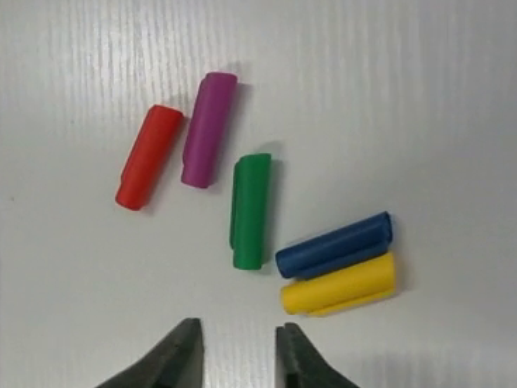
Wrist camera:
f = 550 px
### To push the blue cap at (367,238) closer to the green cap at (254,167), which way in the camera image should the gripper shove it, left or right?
left

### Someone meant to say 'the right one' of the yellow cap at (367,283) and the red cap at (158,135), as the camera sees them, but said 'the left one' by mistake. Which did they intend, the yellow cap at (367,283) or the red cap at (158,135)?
the yellow cap

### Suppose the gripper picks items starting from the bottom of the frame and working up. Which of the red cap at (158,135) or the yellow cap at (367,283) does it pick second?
the red cap

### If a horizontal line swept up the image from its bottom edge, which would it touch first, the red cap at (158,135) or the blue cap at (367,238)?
the blue cap

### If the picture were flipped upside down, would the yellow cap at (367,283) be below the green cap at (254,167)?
no

